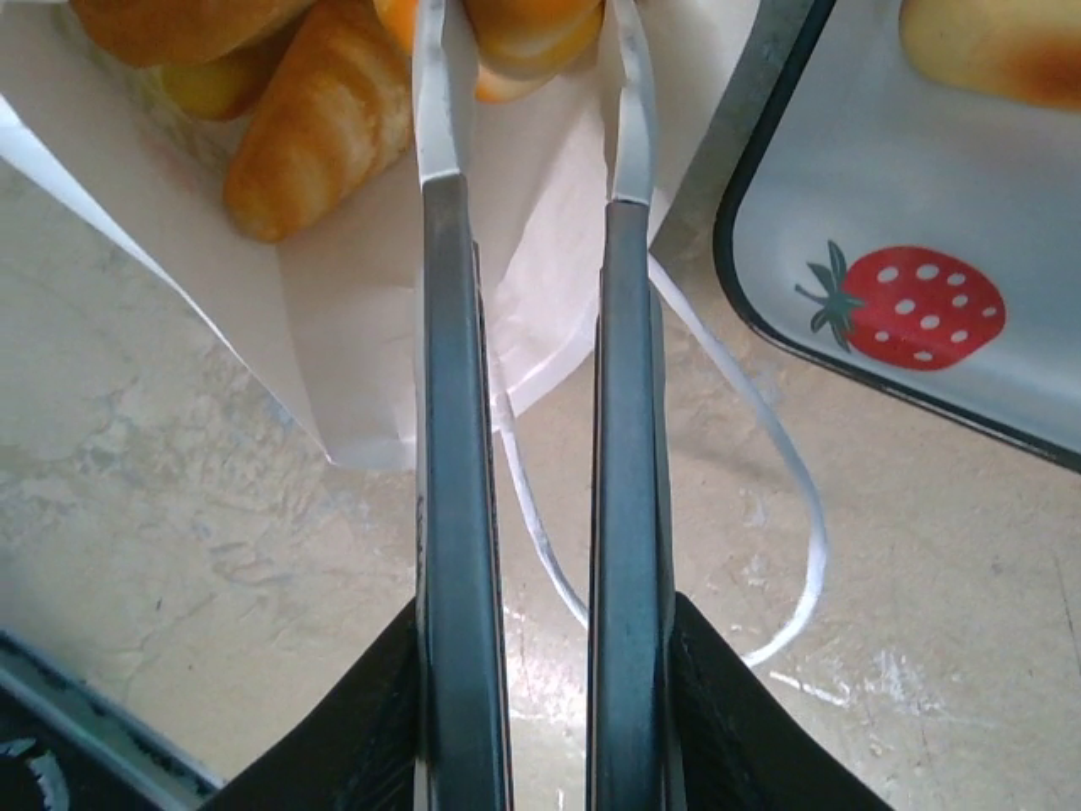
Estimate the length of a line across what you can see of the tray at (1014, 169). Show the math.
Physical size ≈ 10.8 cm
Opposite edges: (878, 388), (1002, 99)
Apparent size = √((1002 - 878)² + (388 - 99)²) = 314 px
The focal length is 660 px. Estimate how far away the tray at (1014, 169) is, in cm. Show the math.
Distance = focal length · physical size / apparent size = 660 · 10.8 / 314 = 22.7 cm
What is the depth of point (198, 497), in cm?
33.6
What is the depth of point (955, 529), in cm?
22.0
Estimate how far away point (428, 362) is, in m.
0.085
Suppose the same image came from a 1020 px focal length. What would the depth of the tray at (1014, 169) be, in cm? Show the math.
Distance = focal length · physical size / apparent size = 1020 · 10.8 / 314 = 35.1 cm
